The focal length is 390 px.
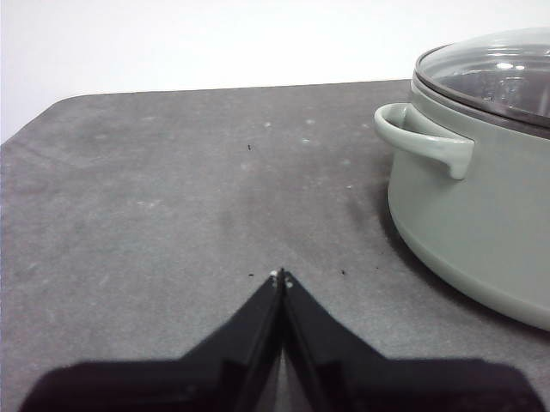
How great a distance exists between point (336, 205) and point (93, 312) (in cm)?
23.2

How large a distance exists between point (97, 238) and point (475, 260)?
1.007 ft

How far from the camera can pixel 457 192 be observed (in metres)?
0.236

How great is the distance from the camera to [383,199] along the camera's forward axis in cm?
39.7

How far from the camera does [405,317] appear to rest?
0.269 metres

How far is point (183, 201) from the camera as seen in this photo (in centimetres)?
40.5

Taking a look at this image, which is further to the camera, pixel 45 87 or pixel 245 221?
pixel 45 87

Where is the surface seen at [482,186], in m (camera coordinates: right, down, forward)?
(0.114, -0.011, 0.222)

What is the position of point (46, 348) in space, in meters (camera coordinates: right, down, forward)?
(-0.153, 0.093, 0.255)

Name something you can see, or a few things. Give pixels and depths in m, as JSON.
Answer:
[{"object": "pot", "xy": [464, 223], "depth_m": 0.239}]

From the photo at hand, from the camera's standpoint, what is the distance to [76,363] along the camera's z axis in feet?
0.805

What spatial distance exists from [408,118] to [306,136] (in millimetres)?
280

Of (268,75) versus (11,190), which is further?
(268,75)

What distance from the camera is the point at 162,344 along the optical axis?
25.5cm

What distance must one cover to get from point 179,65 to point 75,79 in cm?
19.4

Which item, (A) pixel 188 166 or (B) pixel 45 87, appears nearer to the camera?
(A) pixel 188 166

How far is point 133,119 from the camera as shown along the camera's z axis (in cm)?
61.6

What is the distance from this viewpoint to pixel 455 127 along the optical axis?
0.227 metres
